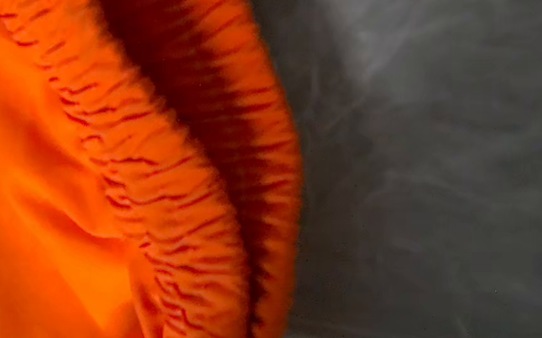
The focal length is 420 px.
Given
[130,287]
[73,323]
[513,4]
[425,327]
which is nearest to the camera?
[513,4]

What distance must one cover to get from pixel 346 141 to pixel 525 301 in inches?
1.45

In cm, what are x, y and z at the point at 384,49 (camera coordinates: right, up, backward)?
(1.8, 1.8, -7.0)

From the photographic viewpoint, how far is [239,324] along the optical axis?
80 mm

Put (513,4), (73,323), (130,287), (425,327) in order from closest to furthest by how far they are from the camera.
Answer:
1. (513,4)
2. (425,327)
3. (130,287)
4. (73,323)

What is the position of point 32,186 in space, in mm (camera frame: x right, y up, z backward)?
(-67, -5, -112)

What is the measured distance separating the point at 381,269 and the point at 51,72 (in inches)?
2.96

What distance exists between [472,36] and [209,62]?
4.2 centimetres

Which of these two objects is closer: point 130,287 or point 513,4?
point 513,4

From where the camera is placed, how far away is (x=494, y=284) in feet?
0.253

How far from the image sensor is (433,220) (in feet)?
0.255

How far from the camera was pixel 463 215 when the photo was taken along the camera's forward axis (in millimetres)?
75

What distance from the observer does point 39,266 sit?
13.8 centimetres

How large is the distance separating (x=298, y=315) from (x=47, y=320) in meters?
0.095

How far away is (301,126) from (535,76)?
0.037 metres

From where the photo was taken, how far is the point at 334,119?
7.9 centimetres

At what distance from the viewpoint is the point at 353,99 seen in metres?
0.076

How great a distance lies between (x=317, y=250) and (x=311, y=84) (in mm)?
34

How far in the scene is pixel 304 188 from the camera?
0.290ft

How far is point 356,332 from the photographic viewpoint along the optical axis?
0.096 meters

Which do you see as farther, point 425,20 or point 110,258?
point 110,258

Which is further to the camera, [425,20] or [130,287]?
[130,287]

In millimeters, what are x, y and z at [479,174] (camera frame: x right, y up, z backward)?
(32, -1, -71)
